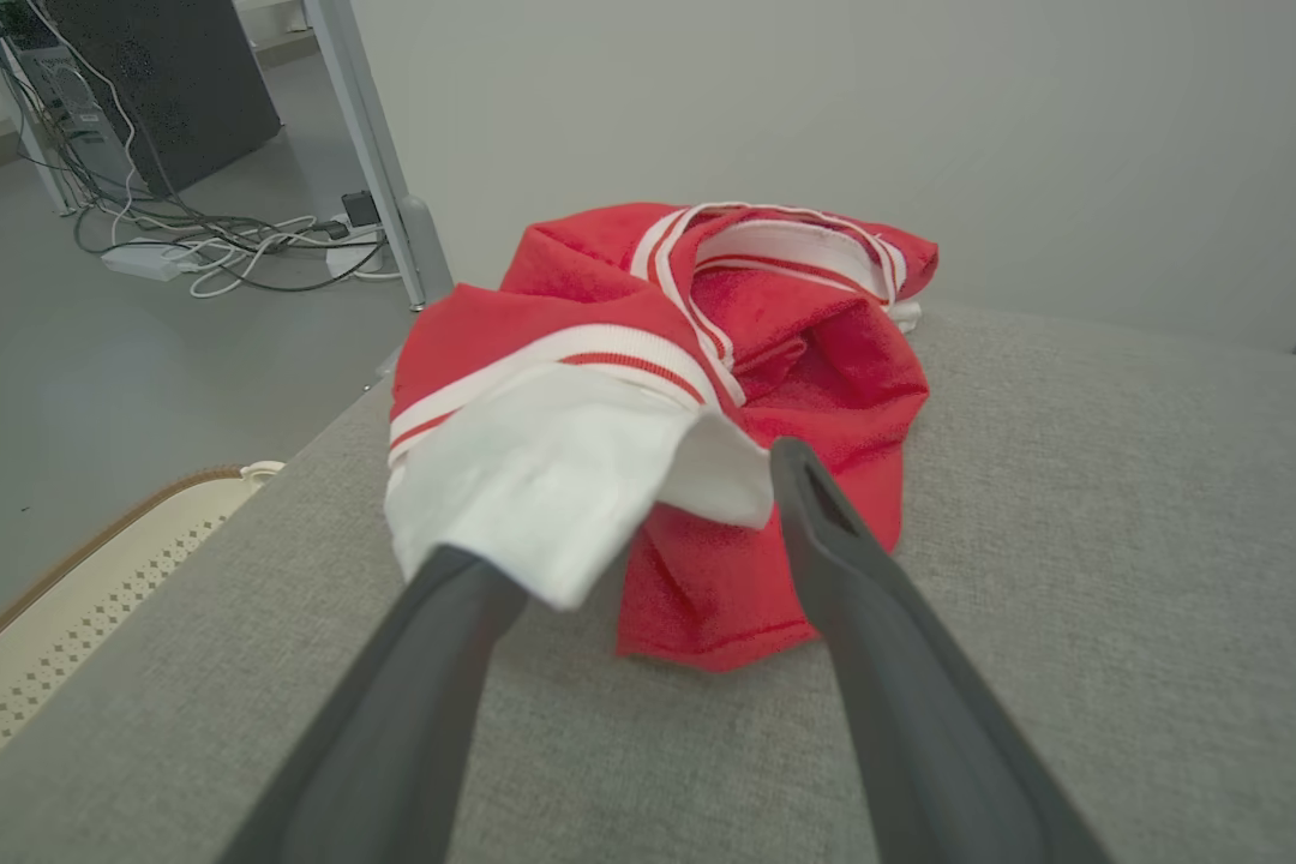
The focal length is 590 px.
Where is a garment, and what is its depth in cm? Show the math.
Position in the image: (729, 304)
Edges: (396, 373), (901, 466)
Size in pixels = sqrt((901 - 396)**2 + (466 - 373)**2) = 513 px
Actual size ~ 16.8 cm
Distance = focal length * actual size / size in pixels = 590 * 16.8 / 513 = 19.3 cm
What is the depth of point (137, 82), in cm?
121.6
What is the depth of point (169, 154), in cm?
131.6
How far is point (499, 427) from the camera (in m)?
0.10
